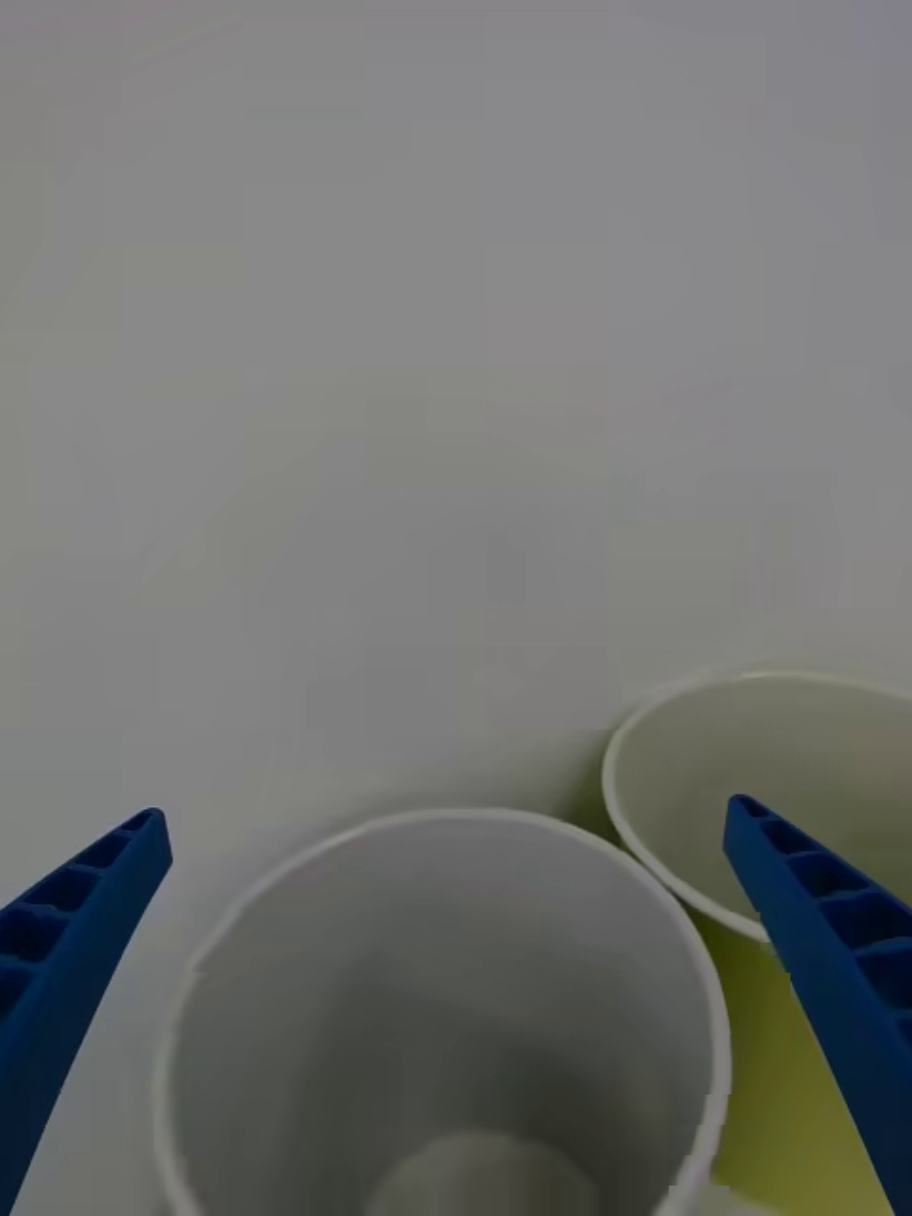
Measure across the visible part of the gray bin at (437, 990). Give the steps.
True size: about 20.5 cm
Opposite edges: (177, 1012), (724, 1012)
Size in the image = 724 - 177 = 547 px
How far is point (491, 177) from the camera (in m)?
0.32
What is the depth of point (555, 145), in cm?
32.4
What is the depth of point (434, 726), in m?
0.39
